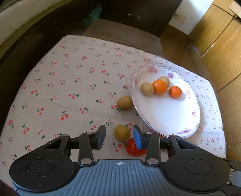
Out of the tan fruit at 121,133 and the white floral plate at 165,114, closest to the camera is the tan fruit.
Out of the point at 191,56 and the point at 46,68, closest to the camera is the point at 46,68.
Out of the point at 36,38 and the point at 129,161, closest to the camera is the point at 129,161.
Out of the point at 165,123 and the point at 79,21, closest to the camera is the point at 165,123.
